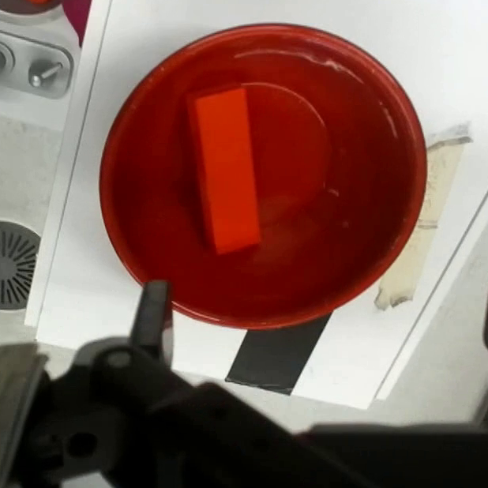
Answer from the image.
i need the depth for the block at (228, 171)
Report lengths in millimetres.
300 millimetres
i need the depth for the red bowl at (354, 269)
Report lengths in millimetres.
303 millimetres
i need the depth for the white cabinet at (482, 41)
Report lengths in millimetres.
304 millimetres
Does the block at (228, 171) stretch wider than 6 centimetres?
No
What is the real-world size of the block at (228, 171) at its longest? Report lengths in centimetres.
8.5 centimetres
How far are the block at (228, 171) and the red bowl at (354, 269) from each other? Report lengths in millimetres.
84 millimetres
